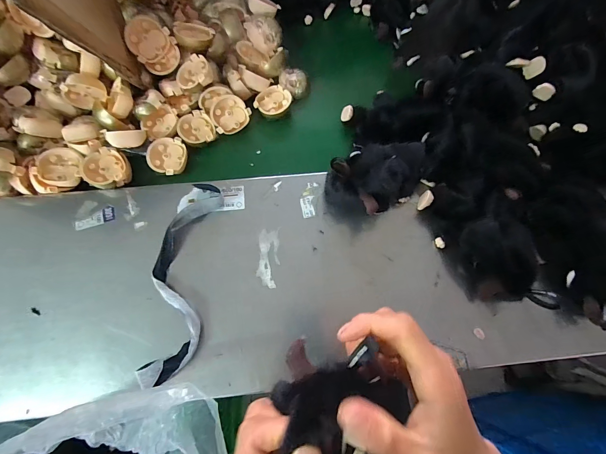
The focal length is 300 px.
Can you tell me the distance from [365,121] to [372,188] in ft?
0.429

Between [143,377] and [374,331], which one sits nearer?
[374,331]

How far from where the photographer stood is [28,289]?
32.5cm

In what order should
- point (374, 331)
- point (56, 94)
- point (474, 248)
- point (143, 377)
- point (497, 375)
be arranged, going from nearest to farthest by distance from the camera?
1. point (374, 331)
2. point (143, 377)
3. point (474, 248)
4. point (56, 94)
5. point (497, 375)

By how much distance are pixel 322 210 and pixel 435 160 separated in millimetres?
141

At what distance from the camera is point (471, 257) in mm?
329

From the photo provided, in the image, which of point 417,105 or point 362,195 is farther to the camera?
point 417,105

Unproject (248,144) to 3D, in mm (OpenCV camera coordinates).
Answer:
(-76, -115, 422)

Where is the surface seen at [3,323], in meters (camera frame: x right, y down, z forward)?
(-0.300, 0.097, 0.304)

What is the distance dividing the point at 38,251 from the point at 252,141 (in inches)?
11.20

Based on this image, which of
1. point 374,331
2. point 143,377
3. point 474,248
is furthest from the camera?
point 474,248

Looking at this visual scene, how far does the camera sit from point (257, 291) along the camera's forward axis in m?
0.335

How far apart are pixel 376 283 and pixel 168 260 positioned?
0.234m

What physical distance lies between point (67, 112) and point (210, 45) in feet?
0.688

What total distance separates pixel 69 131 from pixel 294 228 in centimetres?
30.7

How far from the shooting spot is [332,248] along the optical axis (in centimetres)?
35.3

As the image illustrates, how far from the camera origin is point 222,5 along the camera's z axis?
0.422m

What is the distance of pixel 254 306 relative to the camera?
33.0 cm

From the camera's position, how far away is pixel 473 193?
334 millimetres

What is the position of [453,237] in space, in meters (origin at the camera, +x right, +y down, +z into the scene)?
(0.168, 0.012, 0.339)

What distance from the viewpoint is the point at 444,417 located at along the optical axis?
18.6cm

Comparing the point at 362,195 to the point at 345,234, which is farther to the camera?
the point at 345,234

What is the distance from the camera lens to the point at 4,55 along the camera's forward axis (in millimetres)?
352
